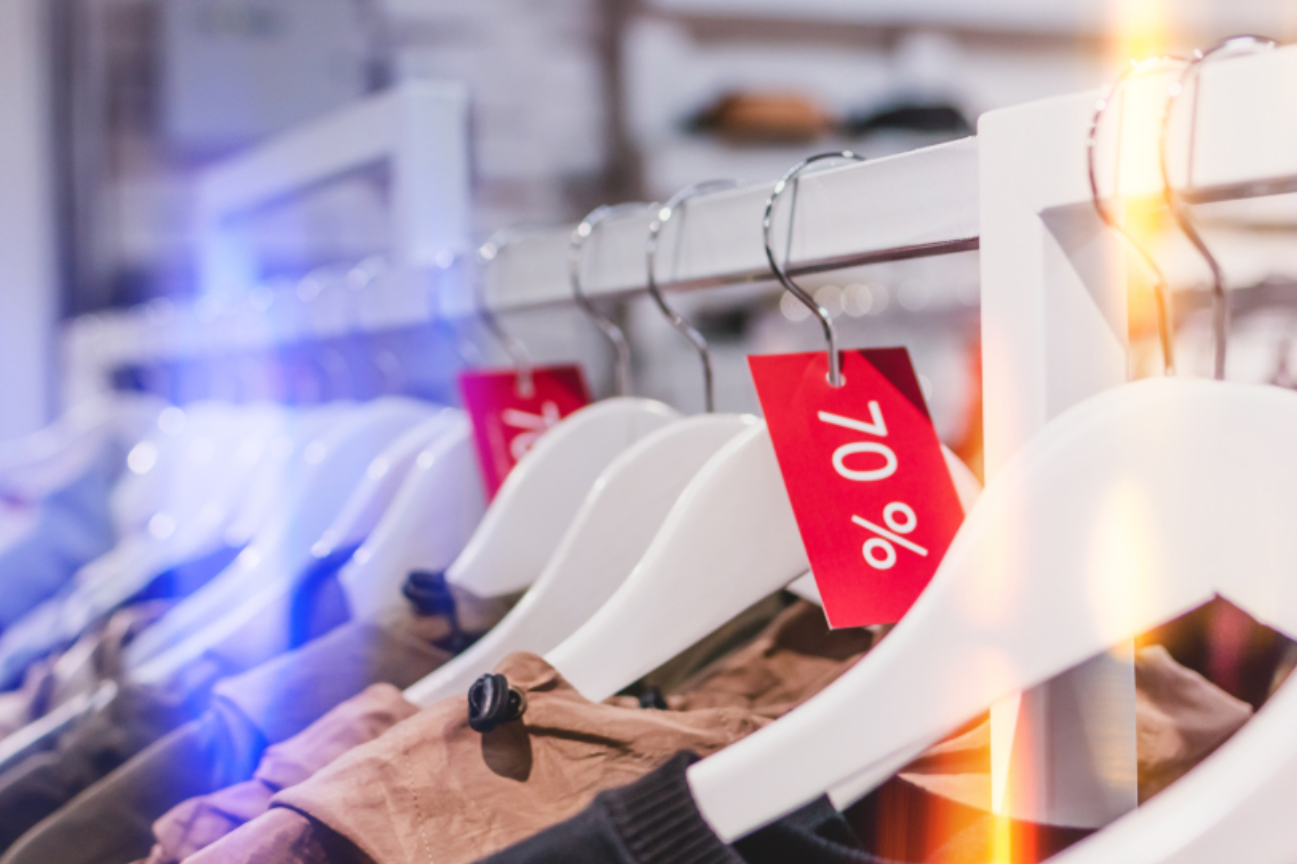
Question: distance camera the hanger hook at (1190, 166)
[inches] A rough figure will do.
Answer: 23in

Question: Camera distance of the white vertical post at (1031, 388) in inches? A rough figure will do.
Answer: 26in

Question: Check if the red sale tag at (860, 478) is closer to camera than the white wooden hanger at (1090, 572). (yes/no)
Answer: No

Question: How far is pixel (186, 832) from me, looking through this camera in inches? A rough figure will do.
Answer: 30in

Question: Identify the one closer to the camera: pixel (1283, 601) or pixel (805, 390).
Answer: Pixel (1283, 601)

Question: Tell me the distance from the viewpoint to pixel (1150, 580). [inches] A rough figure will do.
Answer: 23in

